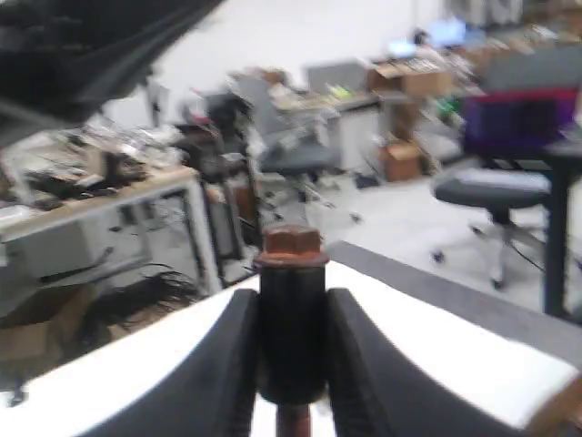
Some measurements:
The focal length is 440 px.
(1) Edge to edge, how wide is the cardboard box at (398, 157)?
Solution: Side to side, the width of the cardboard box at (398, 157) is about 27.2 centimeters.
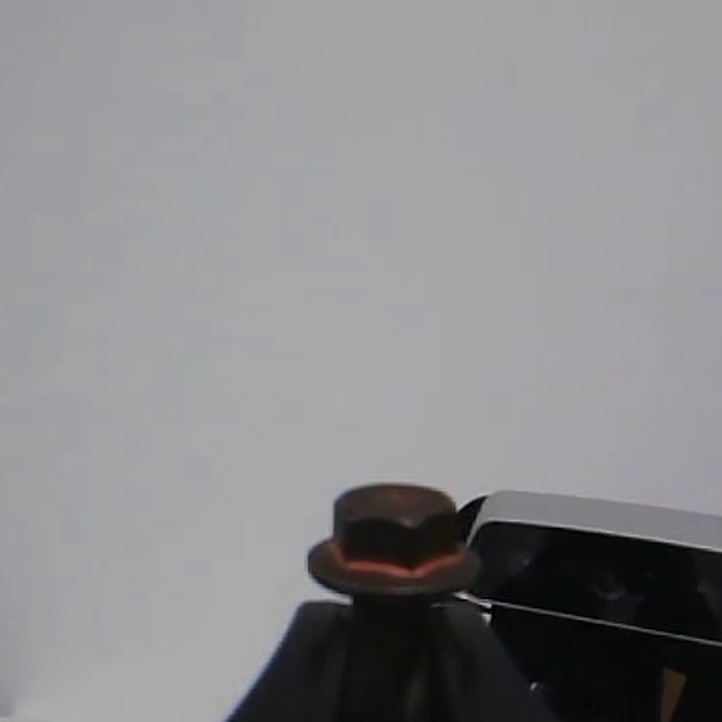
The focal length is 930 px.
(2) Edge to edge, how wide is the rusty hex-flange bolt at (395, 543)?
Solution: Side to side, the width of the rusty hex-flange bolt at (395, 543) is about 1.6 centimeters.
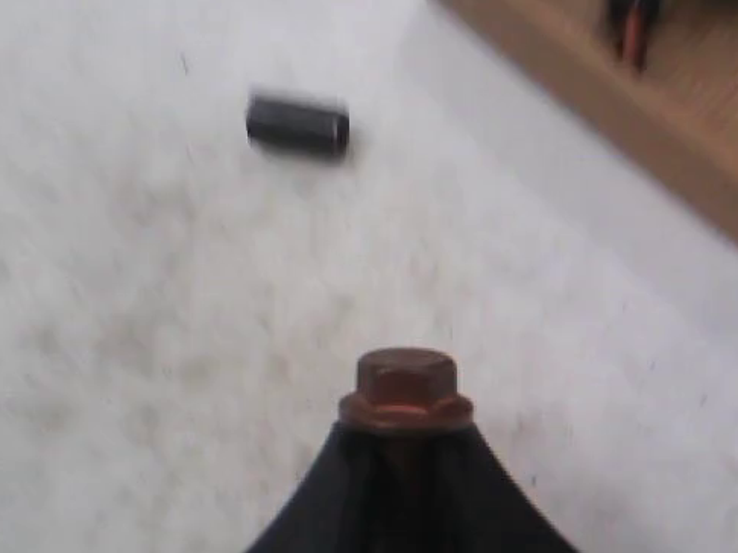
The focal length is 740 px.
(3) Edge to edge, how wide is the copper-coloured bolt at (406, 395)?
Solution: Side to side, the width of the copper-coloured bolt at (406, 395) is about 1.6 centimeters.
